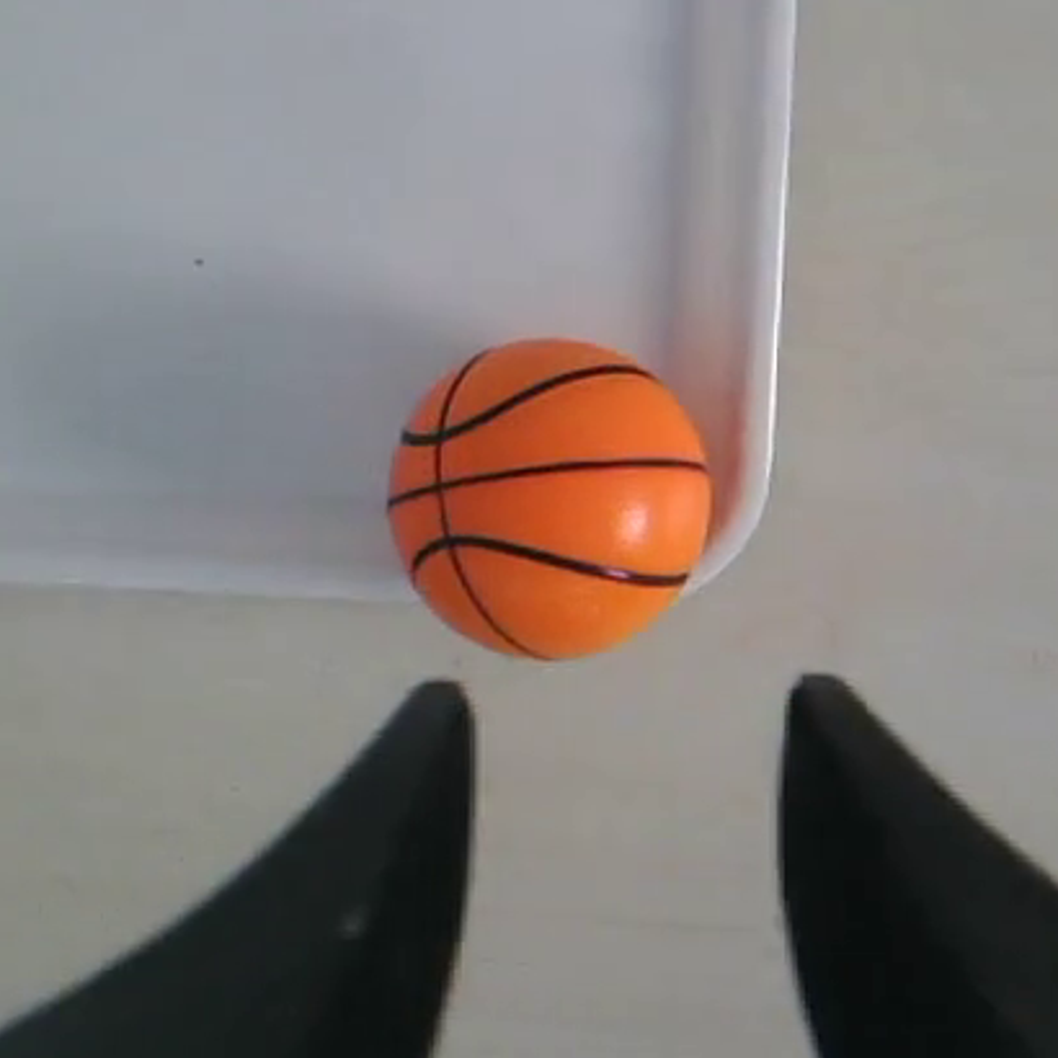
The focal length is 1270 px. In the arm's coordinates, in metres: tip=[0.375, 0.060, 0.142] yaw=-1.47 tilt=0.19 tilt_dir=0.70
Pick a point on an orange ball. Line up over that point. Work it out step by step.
Orange ball: at (548, 468)
Spot straight below the gripper: (685, 500)
Gap right in the picture ≈ -0.023 m
Gap up in the picture ≈ 0.007 m
Picture right, in the arm's axes = (cos(yaw), sin(yaw)) = (cos(-1.47), sin(-1.47)) = (0.101, -0.995)
Picture up, in the arm's axes = (-sin(yaw), cos(yaw)) = (0.995, 0.101)
Move = gap right · picture right + gap up · picture up = -0.023 · (0.101, -0.995) + 0.007 · (0.995, 0.101) = (0.005, 0.024) m
Goal = tip + move = (0.375, 0.060) + (0.005, 0.024) = (0.380, 0.084) m
Length of the move = √(0.005² + 0.024²) = 0.025 m
Lined up to begin with (within 0.02 m)? 0.025 ≥ 0.02, so no
